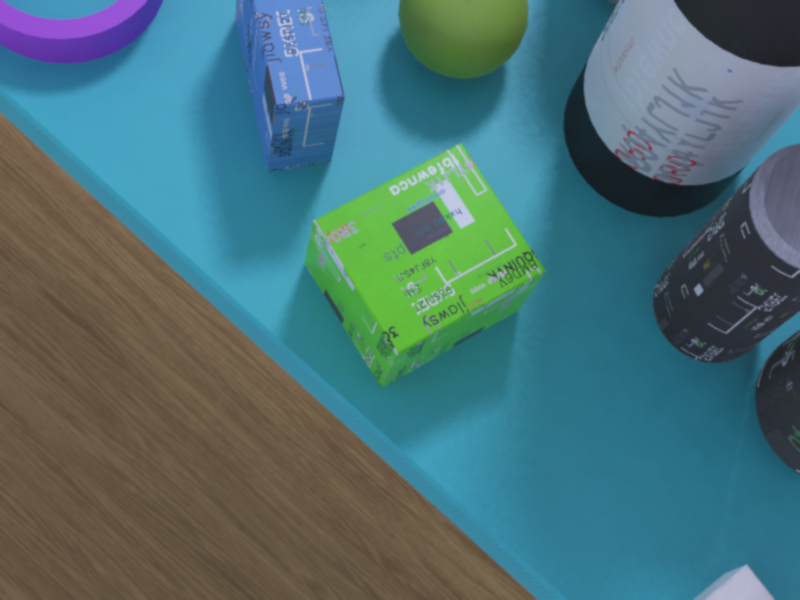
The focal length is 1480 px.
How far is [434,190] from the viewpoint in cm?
62.4

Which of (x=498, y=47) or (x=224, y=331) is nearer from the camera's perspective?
(x=498, y=47)

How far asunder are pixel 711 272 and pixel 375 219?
14.0 centimetres

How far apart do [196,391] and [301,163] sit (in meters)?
0.909

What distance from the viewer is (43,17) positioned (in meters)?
0.686

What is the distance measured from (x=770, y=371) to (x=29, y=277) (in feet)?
3.516

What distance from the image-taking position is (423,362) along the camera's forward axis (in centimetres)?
65.2

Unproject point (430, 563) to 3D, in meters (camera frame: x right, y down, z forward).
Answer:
(0.032, 0.273, 1.530)

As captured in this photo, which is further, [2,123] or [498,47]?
[2,123]

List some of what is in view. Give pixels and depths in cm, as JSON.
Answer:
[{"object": "can", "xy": [737, 268], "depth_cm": 58.1}]

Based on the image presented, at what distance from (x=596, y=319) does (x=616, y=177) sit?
0.065 m

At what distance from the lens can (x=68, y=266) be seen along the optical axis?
1.577 metres

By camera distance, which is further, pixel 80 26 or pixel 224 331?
pixel 224 331

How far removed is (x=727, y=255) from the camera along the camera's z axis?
1.917ft

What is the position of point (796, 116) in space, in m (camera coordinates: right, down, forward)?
(0.193, -0.089, 0.721)

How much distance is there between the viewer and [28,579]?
1.473 m

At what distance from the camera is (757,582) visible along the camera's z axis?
616mm

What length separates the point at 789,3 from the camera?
0.508 meters
